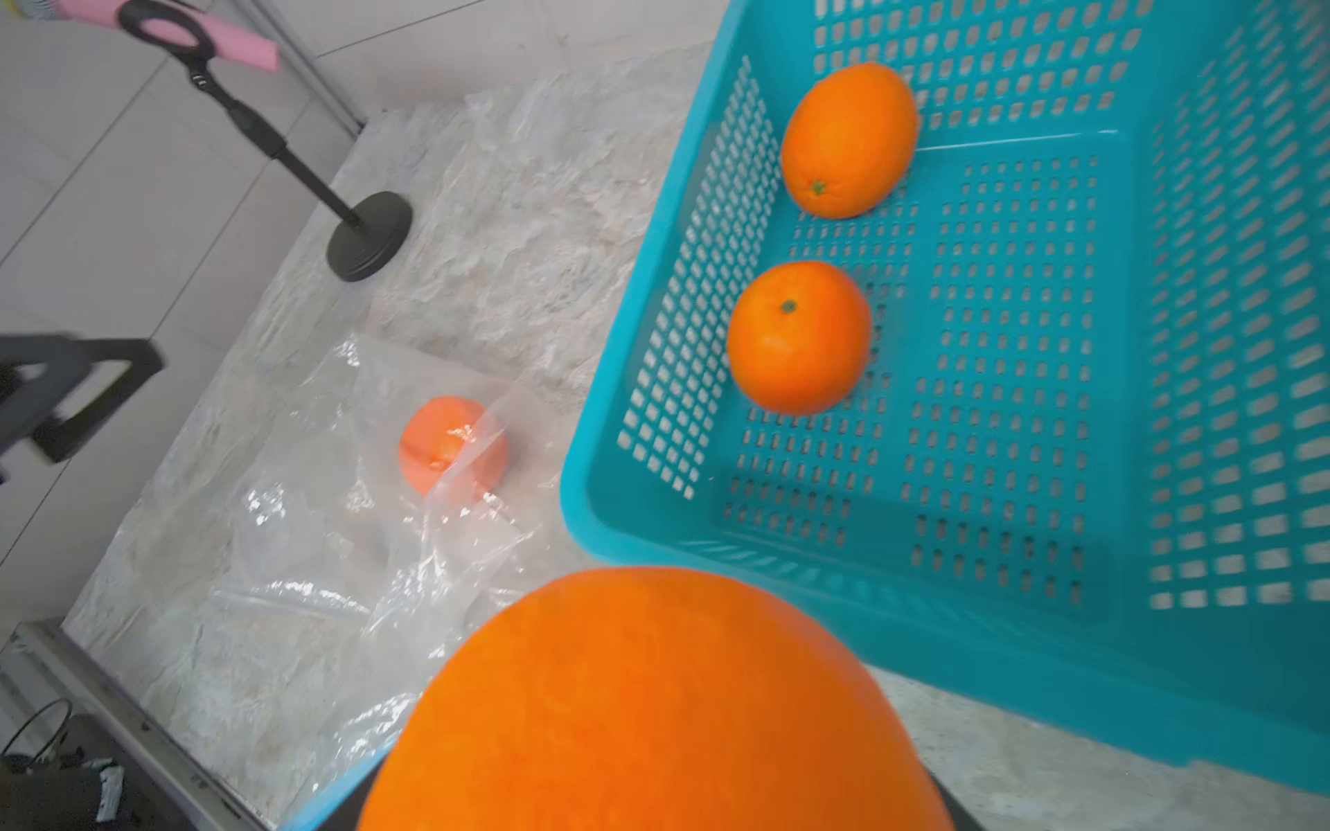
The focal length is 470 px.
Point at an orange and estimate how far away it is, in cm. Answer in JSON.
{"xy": [852, 133], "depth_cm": 26.7}
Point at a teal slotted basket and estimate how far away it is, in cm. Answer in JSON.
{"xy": [1046, 521], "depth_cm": 22.3}
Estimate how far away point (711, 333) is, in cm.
27.8
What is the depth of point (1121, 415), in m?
0.226
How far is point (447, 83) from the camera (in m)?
0.609
